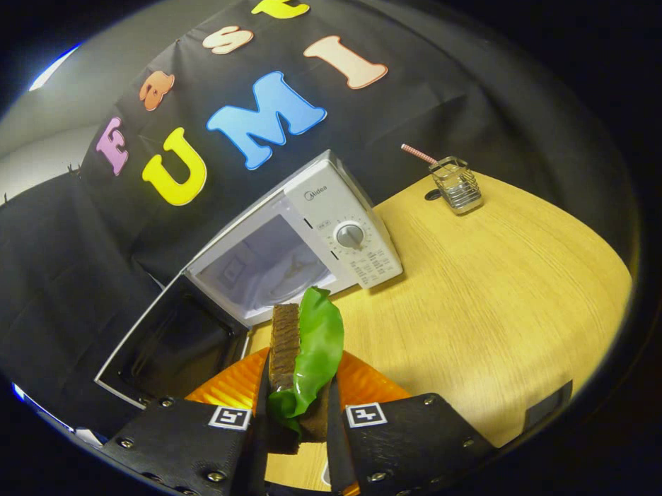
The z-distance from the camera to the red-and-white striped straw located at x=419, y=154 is 48 centimetres.
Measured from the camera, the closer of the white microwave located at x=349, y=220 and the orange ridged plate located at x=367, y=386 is the orange ridged plate.
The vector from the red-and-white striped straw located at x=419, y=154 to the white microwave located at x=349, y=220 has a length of 31 centimetres.
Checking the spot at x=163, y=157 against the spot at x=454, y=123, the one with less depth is the spot at x=454, y=123.
